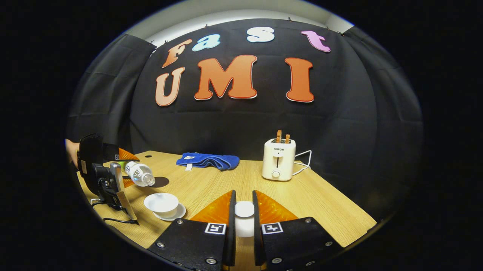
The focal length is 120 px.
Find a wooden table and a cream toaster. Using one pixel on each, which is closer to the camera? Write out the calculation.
Wooden table: pixel (320, 203), depth ≈ 23.8 cm
Cream toaster: pixel (278, 163), depth ≈ 40.6 cm
Compare the depths: 23.8 < 40.6
Answer: wooden table
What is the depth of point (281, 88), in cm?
53.3
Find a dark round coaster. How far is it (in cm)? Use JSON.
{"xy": [161, 182], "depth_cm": 37.1}
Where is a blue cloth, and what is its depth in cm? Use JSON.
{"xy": [207, 160], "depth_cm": 59.9}
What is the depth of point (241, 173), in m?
0.52
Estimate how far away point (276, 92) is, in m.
0.55
